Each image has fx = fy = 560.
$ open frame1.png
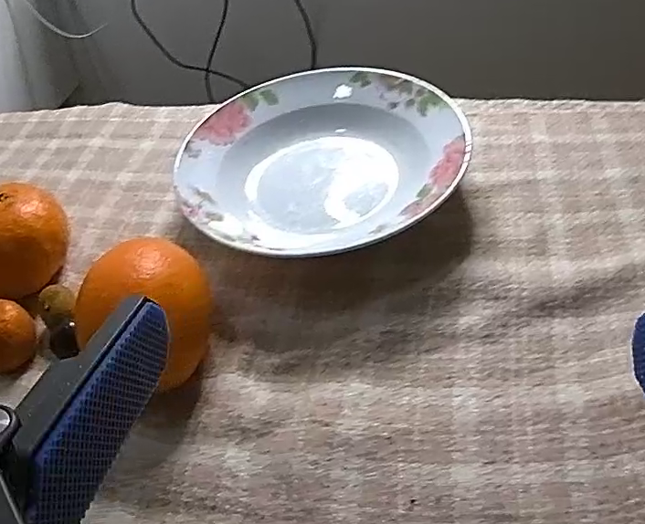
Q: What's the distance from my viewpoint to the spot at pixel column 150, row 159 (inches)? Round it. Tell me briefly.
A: 16 in, roughly.
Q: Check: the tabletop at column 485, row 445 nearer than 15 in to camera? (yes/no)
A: yes
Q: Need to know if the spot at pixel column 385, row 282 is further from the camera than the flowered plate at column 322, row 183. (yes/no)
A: no
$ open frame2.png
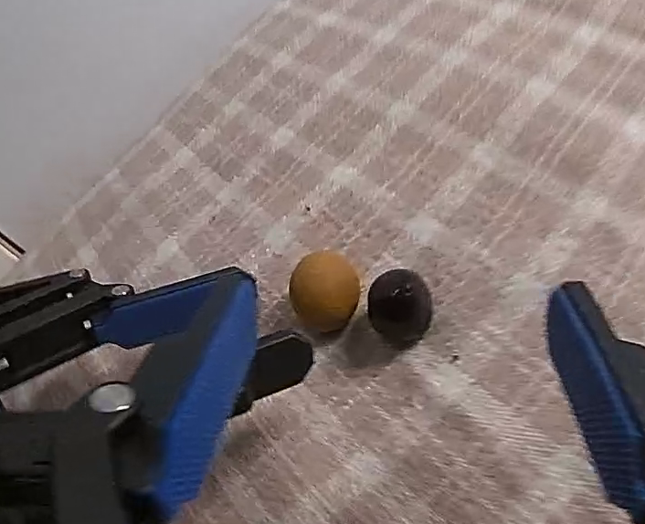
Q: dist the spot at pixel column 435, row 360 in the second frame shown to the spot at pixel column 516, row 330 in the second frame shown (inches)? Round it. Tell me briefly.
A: Somewhere around 1 in.
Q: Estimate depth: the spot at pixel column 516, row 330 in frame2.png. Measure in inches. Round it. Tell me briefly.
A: I'd say 7 in.
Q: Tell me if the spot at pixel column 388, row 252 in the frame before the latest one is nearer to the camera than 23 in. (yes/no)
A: yes
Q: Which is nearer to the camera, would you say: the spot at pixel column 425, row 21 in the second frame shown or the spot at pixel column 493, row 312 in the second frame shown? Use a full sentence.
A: The spot at pixel column 493, row 312 in the second frame shown is closer.
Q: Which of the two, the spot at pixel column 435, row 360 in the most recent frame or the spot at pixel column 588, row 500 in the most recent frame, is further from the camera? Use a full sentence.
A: The spot at pixel column 435, row 360 in the most recent frame is the farther one.
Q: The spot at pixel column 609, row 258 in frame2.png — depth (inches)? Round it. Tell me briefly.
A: Maybe 7 in.
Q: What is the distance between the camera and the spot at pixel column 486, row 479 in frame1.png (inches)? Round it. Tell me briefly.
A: About 8 in.
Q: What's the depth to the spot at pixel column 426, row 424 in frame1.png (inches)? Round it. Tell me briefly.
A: 9 in or so.
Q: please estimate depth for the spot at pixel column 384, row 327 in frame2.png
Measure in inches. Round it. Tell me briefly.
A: The depth is 7 in.
